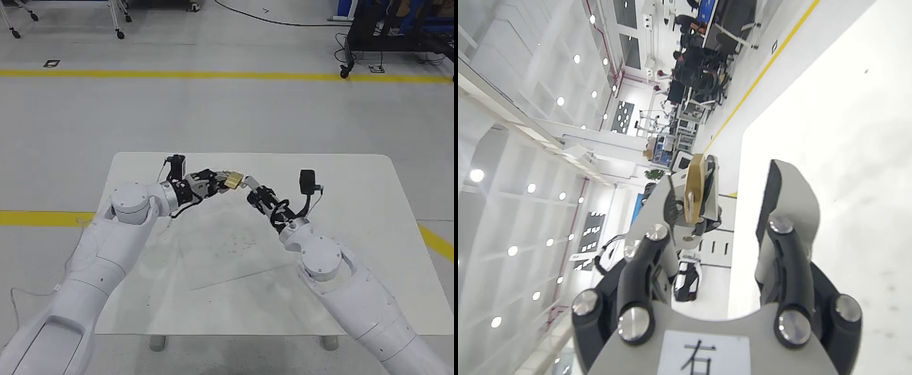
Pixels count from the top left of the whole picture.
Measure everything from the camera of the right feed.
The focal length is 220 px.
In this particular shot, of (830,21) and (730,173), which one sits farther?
(730,173)

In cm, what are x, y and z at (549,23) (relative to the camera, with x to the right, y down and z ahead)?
(-270.9, -324.7, 411.4)

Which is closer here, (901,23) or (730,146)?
(901,23)

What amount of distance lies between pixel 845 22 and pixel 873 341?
1776mm

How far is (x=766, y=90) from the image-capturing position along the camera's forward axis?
227.6 cm

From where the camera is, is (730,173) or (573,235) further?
(573,235)

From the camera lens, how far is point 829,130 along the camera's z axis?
0.29m

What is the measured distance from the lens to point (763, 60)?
2.47 meters

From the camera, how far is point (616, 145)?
17.983 feet

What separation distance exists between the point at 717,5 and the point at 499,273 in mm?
5738

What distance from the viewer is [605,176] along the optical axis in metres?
6.63

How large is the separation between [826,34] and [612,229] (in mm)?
6397

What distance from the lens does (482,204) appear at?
3.64 metres

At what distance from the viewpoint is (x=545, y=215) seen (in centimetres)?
543.8

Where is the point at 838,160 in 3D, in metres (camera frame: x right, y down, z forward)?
(0.205, -0.036, 0.264)

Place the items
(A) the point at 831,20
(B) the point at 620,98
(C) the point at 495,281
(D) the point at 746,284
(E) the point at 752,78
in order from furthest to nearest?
(B) the point at 620,98 → (C) the point at 495,281 → (E) the point at 752,78 → (A) the point at 831,20 → (D) the point at 746,284

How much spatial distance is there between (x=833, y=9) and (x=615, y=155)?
5075 mm

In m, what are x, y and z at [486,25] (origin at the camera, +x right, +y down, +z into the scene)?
(-3.108, -2.483, 3.114)

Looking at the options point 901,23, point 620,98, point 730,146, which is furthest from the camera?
point 620,98

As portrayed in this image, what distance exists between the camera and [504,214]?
4.16 metres

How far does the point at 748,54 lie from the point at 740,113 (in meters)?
1.00

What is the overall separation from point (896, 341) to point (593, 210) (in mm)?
7064

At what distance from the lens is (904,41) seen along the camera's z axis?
183mm
